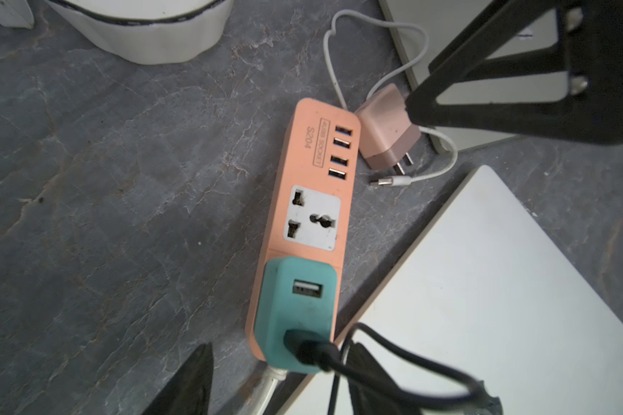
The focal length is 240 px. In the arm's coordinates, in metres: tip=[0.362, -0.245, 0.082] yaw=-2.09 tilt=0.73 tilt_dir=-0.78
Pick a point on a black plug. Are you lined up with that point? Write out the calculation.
Black plug: at (313, 349)
Spot straight below the gripper: (278, 354)
Offset right in the image ≈ 0.005 m
Offset up in the image ≈ 0.007 m
Image right, in the arm's axes = (cos(yaw), sin(yaw)) = (cos(-2.09), sin(-2.09)) = (-0.496, -0.868)
Image up, in the arm's axes = (-sin(yaw), cos(yaw)) = (0.868, -0.496)
Move = offset right × image right + offset up × image up = 0.005 × (-0.496, -0.868) + 0.007 × (0.868, -0.496) = (0.004, -0.008) m
New position = tip + move = (0.362, -0.245) + (0.004, -0.008) = (0.366, -0.253) m
Length of the move = √(0.004² + (-0.008)²) = 0.009 m
Lined up (within 0.02 m)? 0.009 < 0.02, so yes
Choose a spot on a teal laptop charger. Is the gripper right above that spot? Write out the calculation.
Teal laptop charger: at (299, 281)
Spot straight below the gripper: (278, 354)
Offset right in the image ≈ 0.007 m
Offset up in the image ≈ 0.026 m
Image right, in the arm's axes = (cos(yaw), sin(yaw)) = (cos(-2.09), sin(-2.09)) = (-0.496, -0.868)
Image up, in the arm's axes = (-sin(yaw), cos(yaw)) = (0.868, -0.496)
Move = offset right × image right + offset up × image up = 0.007 × (-0.496, -0.868) + 0.026 × (0.868, -0.496) = (0.019, -0.019) m
New position = tip + move = (0.362, -0.245) + (0.019, -0.019) = (0.381, -0.264) m
Length of the move = √(0.019² + (-0.019)²) = 0.027 m
Lined up (within 0.02 m)? 0.027 ≥ 0.02, so no
